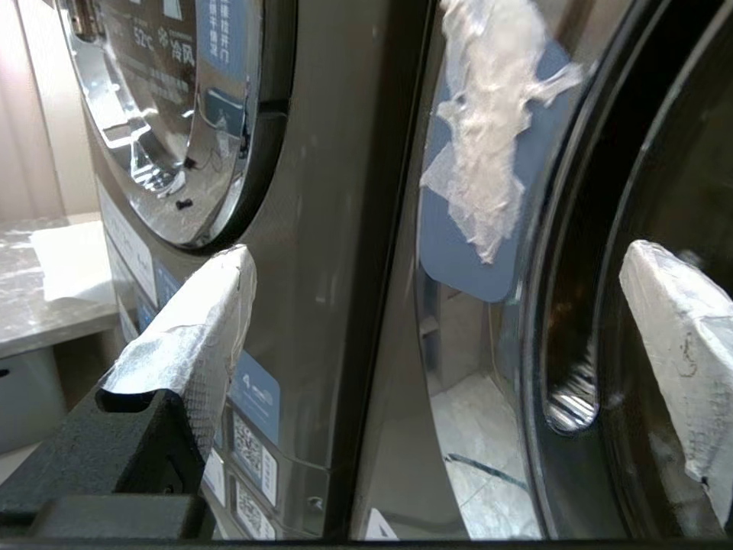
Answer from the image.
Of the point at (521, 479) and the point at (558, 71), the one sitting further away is the point at (521, 479).
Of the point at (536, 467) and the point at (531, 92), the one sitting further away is the point at (536, 467).
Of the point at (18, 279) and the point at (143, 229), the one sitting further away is the point at (18, 279).
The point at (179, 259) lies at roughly 56.9 cm from the camera.
